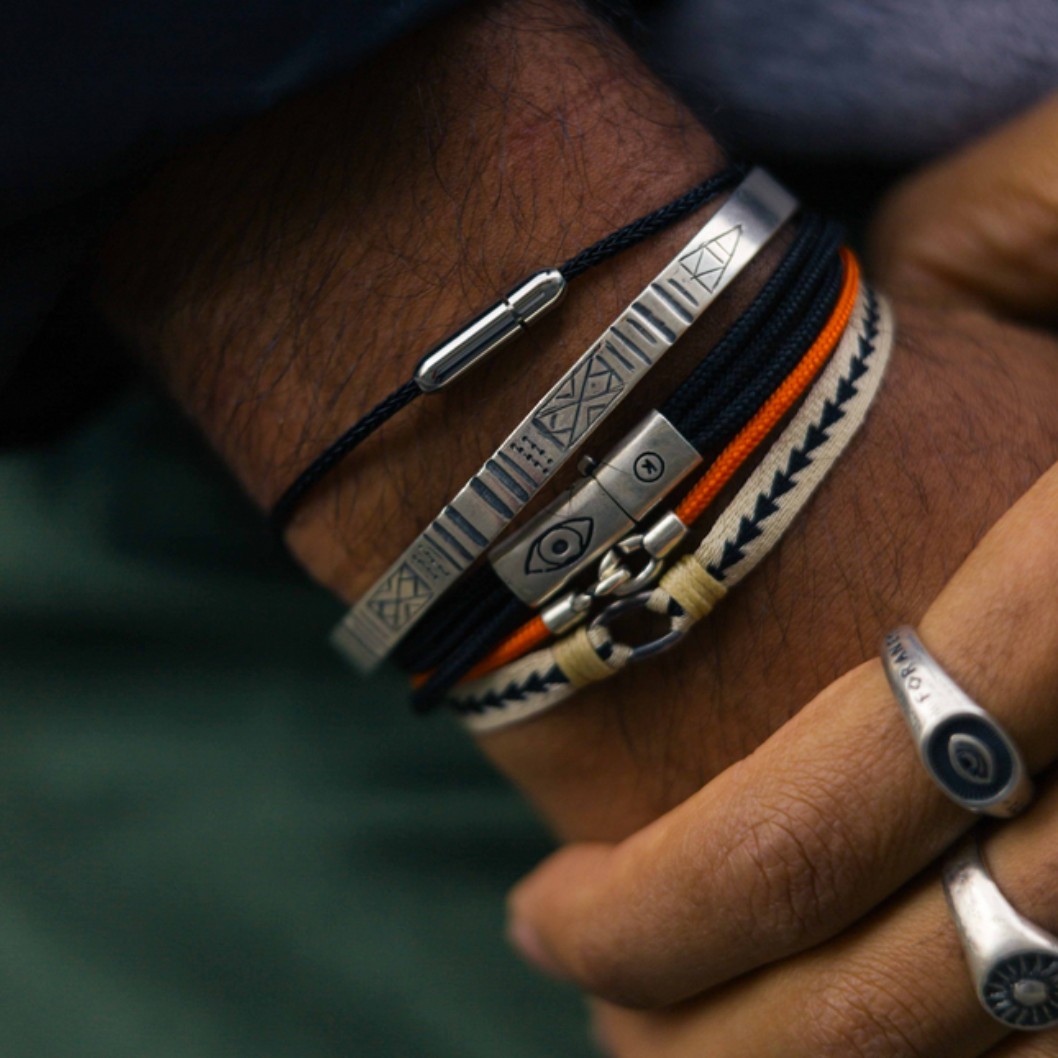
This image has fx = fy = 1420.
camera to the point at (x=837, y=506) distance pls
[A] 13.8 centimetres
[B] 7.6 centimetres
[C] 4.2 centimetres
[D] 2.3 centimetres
A
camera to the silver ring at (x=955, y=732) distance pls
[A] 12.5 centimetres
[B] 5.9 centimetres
A
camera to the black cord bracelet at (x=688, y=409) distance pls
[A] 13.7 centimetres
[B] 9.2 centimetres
A
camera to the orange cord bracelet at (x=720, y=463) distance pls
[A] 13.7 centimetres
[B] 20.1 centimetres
A
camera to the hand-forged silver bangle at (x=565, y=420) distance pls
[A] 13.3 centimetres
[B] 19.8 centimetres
A
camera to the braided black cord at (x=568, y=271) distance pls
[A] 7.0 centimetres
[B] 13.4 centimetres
B
